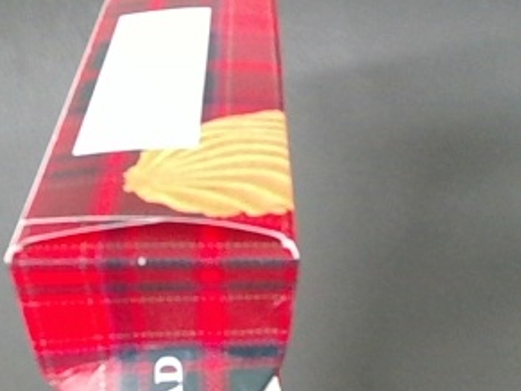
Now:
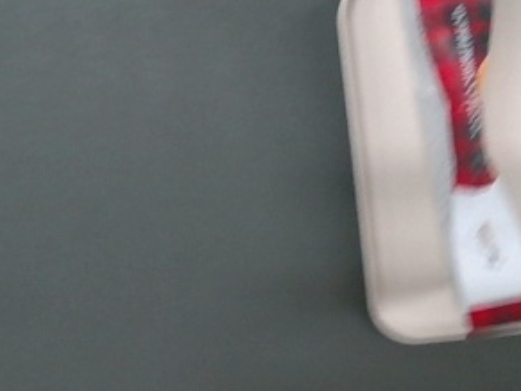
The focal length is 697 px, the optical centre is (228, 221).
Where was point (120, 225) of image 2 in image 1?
[338, 342]
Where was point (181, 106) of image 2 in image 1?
[403, 190]
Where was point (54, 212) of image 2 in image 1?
hidden
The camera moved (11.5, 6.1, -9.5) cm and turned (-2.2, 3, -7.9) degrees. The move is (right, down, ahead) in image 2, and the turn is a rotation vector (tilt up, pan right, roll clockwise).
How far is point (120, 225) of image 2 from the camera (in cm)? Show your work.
Match in image 1: (338, 342)
Lens distortion: small
Corrected for the turn = (338, 342) rotated by (2.2, -3, 7.9) degrees = (285, 325)
Shift in x = 285 − 120 = 165 px
Pixels from centre = 285 − 228 = 57 px
Depth = (focal length × move right − pixels from centre × move ahead) / shift = (697 × 11.5 − 57 × (-9.5)) / 165 = (8015.5 − (-541.5)) / 165 = 8557 / 165 = 51.9 cm
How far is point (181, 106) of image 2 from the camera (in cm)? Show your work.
Match in image 1: (403, 190)
Lens distortion: small
Corrected for the turn = (403, 190) rotated by (2.2, -3, 7.9) degrees = (369, 185)
Shift in x = 369 − 181 = 188 px
Pixels from centre = 369 − 228 = 141 px
Depth = (focal length × move right − pixels from centre × move ahead) / shift = (697 × 11.5 − 141 × (-9.5)) / 188 = (8015.5 − (-1339.5)) / 188 = 9355 / 188 = 49.8 cm
